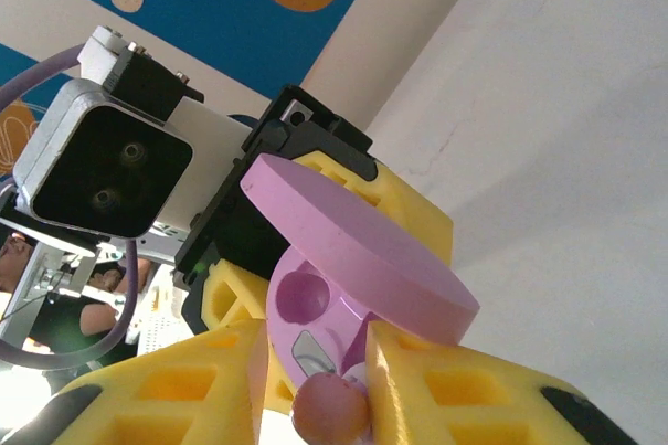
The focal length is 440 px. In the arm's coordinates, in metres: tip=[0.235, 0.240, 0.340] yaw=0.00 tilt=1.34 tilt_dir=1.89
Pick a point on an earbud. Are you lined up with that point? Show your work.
Earbud: at (330, 413)
Spot straight below the gripper: (354, 350)
Error right in the image: about 0.006 m, after correcting for the viewing angle (in raw pixels, the point is left of the landing spot)
Error up in the image: about -0.016 m
Image right, in the arm's axes = (cos(yaw), sin(yaw)) = (cos(0.00), sin(0.00)) = (1.000, 0.000)
Image up, in the arm's axes = (-sin(yaw), cos(yaw)) = (0.000, 1.000)
Move = error right * image right + error up * image up = 0.006 * (1.000, 0.000) + (-0.016) * (0.000, 1.000) = (0.006, -0.016) m
Target = tip + move = (0.235, 0.240) + (0.006, -0.016) = (0.241, 0.224) m
Distance to move = sqrt(0.006^2 + (-0.016)^2) = 0.017 m
Lined up (within 0.02 m)? 0.017 < 0.02, so yes
